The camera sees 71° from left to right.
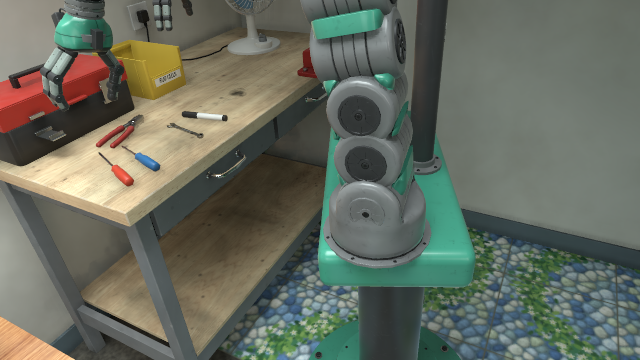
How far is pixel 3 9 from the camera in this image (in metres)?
1.206

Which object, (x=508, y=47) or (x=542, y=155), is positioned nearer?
(x=508, y=47)

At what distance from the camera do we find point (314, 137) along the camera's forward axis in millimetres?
2253

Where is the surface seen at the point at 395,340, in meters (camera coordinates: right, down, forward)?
(0.194, 0.412, 1.142)

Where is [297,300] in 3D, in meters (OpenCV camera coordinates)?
(-0.090, 0.479, 1.770)

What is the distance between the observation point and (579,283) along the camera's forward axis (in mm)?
1761

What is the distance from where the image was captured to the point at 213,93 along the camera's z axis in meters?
1.384

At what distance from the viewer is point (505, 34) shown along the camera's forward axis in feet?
5.235

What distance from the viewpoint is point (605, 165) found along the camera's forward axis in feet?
5.466

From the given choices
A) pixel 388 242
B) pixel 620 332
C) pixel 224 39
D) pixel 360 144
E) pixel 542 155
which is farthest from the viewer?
pixel 224 39

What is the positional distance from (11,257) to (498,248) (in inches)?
72.01

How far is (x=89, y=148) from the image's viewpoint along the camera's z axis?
1122mm

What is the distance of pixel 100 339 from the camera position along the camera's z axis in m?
1.614

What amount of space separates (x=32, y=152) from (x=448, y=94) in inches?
57.04

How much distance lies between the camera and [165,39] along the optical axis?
1.719 meters

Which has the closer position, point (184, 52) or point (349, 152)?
point (349, 152)

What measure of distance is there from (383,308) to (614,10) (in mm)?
1201

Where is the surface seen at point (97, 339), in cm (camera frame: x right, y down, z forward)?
(-80.1, 57.4, 160.2)

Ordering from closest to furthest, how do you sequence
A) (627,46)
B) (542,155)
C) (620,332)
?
(627,46)
(620,332)
(542,155)

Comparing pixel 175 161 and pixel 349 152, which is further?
pixel 175 161

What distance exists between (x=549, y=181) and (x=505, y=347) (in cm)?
69.1

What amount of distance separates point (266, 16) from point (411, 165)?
1.549m

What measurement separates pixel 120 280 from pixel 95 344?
257mm
